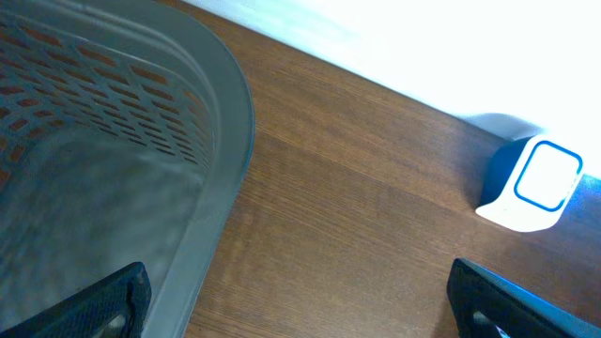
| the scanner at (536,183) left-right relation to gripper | right |
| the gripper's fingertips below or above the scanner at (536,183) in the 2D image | below |
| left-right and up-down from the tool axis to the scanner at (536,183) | 31.9 cm to the right / 12.4 cm down |
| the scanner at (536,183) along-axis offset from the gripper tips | 29.0 cm |
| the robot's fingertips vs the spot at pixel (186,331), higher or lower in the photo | higher |
